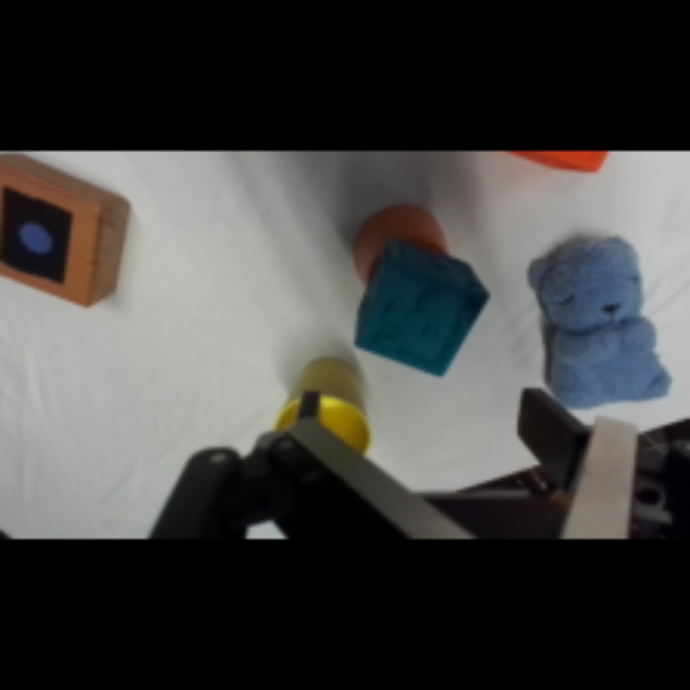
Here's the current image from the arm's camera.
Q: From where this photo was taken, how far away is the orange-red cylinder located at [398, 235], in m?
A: It's about 0.232 m away.
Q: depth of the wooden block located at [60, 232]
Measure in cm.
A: Looks like 27.6 cm.
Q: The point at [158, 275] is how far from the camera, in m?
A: 0.327 m, roughly.
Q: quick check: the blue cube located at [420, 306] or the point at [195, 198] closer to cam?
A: Should be the blue cube located at [420, 306].
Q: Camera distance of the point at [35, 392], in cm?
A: Depth: 38.3 cm.
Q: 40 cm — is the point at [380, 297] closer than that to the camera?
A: Yes.
